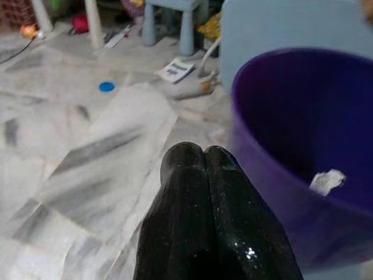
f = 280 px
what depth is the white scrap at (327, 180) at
0.404 m

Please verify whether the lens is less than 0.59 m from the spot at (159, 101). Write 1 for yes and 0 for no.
0

